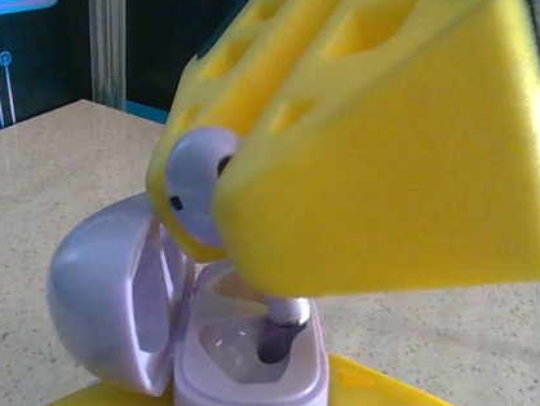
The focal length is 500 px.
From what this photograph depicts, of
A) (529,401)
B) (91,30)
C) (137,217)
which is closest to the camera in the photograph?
(137,217)

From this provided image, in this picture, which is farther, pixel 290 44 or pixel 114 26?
pixel 114 26

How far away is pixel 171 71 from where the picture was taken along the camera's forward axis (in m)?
0.743

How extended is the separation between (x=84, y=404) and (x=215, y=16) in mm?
672

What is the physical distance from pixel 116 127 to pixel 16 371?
41.9cm

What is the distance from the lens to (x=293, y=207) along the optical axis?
5.4 cm

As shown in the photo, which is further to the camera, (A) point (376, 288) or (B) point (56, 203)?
(B) point (56, 203)

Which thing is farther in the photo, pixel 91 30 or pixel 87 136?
pixel 91 30

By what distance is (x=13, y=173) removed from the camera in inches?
21.31

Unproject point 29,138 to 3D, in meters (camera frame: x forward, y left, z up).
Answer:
(0.617, 0.304, 0.081)

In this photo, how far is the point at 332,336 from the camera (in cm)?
39.7

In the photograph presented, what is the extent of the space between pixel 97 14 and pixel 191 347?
2.457ft

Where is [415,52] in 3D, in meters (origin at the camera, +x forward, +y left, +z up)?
(0.047, -0.013, 0.014)

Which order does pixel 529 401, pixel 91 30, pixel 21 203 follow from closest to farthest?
pixel 529 401, pixel 21 203, pixel 91 30

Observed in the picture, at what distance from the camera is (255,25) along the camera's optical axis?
84 mm

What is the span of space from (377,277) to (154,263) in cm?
3.1

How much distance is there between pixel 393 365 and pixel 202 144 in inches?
14.13

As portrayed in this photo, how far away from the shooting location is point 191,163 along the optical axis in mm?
62

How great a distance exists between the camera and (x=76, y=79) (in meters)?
0.735

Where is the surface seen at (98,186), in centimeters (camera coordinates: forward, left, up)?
(54.2, 18.8, 1.8)

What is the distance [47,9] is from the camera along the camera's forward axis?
2.117 feet

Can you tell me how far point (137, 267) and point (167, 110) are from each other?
744 mm

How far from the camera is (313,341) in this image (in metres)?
0.070
